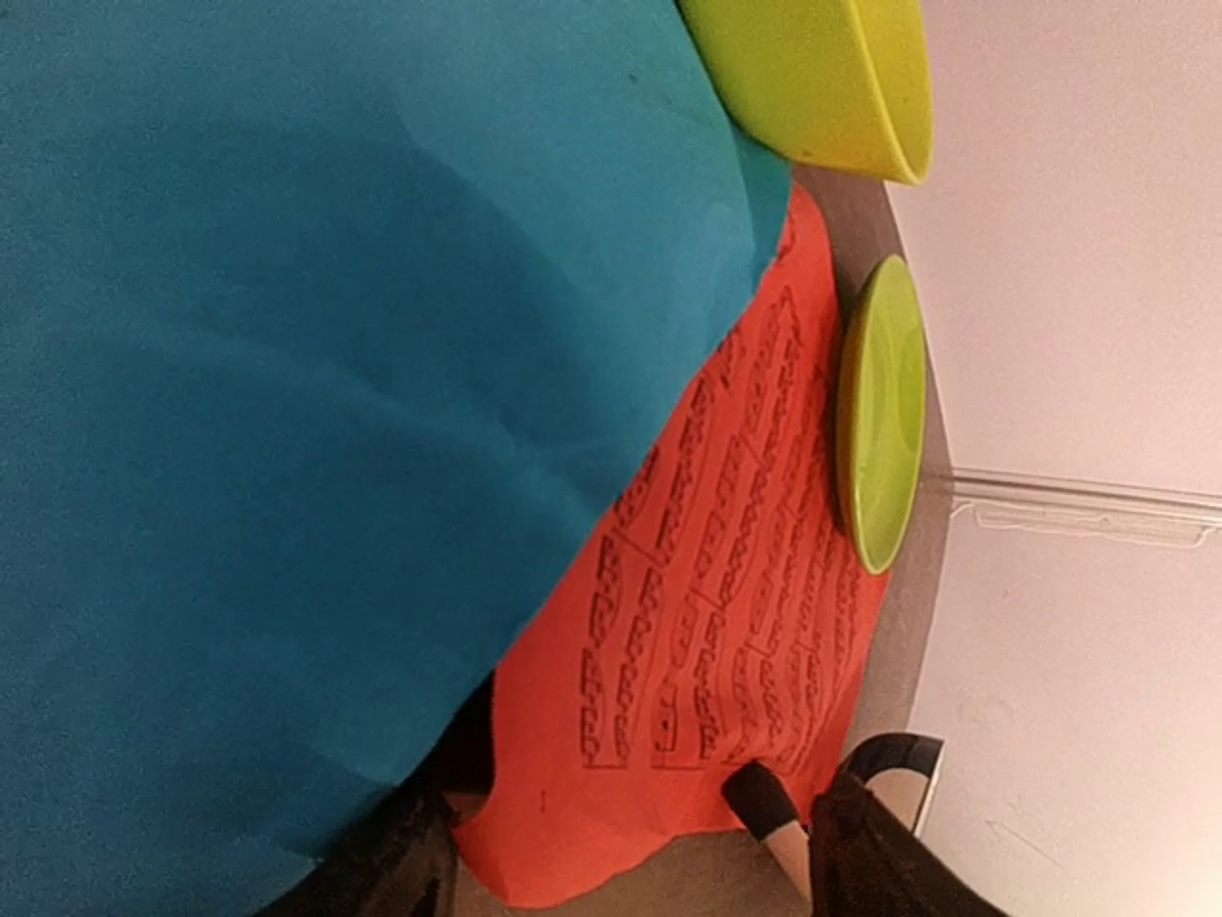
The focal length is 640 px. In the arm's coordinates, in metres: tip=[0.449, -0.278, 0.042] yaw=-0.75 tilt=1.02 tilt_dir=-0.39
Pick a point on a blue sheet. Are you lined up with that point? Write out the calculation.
Blue sheet: at (371, 277)
Where the gripper would land if lowered vertically: (511, 760)
Offset right in the picture ≈ -0.025 m
Offset up in the picture ≈ 0.081 m
Picture right, in the arm's axes = (cos(yaw), sin(yaw)) = (cos(-0.75), sin(-0.75)) = (0.732, -0.682)
Picture up, in the arm's axes = (-sin(yaw), cos(yaw)) = (0.682, 0.732)
Move = offset right × picture right + offset up × picture up = -0.025 × (0.732, -0.682) + 0.081 × (0.682, 0.732) = (0.037, 0.076) m
Goal = tip + move = (0.449, -0.278) + (0.037, 0.076) = (0.486, -0.202) m
Distance to move = √(0.037² + 0.076²) = 0.085 m
Lined up (within 0.02 m)? 0.085 ≥ 0.02, so no
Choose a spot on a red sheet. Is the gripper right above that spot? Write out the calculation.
Red sheet: at (697, 648)
Where the gripper would land if lowered vertically: (511, 760)
Offset right in the picture ≈ 0.078 m
Offset up in the picture ≈ -0.005 m (measured parallel to the ground, though from here the point appears above the landing spot)
Picture right, in the arm's axes = (cos(yaw), sin(yaw)) = (cos(-0.75), sin(-0.75)) = (0.732, -0.682)
Picture up, in the arm's axes = (-sin(yaw), cos(yaw)) = (0.682, 0.732)
Move = offset right × picture right + offset up × picture up = 0.078 × (0.732, -0.682) + (-0.005) × (0.682, 0.732) = (0.054, -0.057) m
Goal = tip + move = (0.449, -0.278) + (0.054, -0.057) = (0.503, -0.335) m
Distance to move = √(0.054² + (-0.057)²) = 0.079 m
Lined up (within 0.02 m)? 0.079 ≥ 0.02, so no
